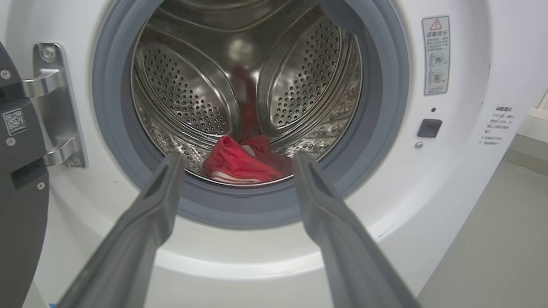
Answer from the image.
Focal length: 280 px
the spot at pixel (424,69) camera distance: 12.2 inches
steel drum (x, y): (245,66)
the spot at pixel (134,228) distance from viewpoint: 2.9 inches
